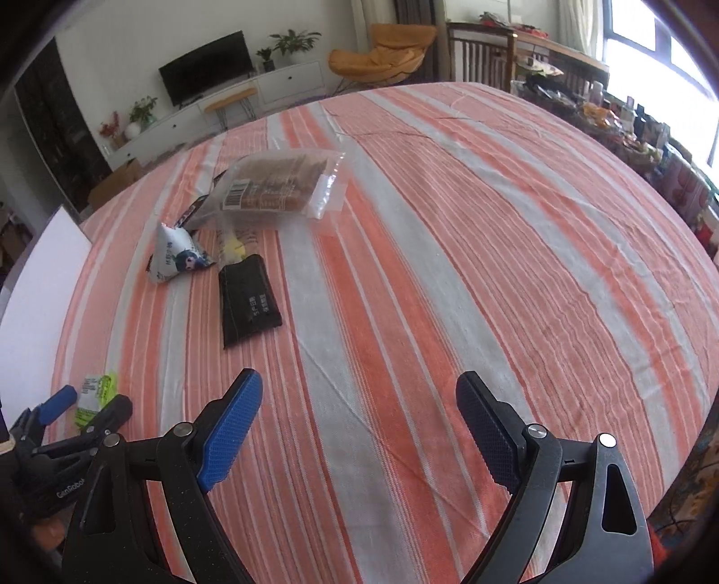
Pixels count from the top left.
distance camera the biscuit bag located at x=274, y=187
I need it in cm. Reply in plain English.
Looks like 20.2 centimetres.
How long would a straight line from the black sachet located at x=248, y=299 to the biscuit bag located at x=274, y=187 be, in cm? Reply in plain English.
That's roughly 9.4 centimetres.
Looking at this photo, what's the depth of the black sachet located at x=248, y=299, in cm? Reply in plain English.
It's 17.2 centimetres away.
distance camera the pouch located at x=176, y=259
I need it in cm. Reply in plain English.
Estimated at 19.1 centimetres.
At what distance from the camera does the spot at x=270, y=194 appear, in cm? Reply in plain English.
20.1 centimetres.
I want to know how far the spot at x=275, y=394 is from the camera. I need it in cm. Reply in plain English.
It's 14.2 centimetres away.
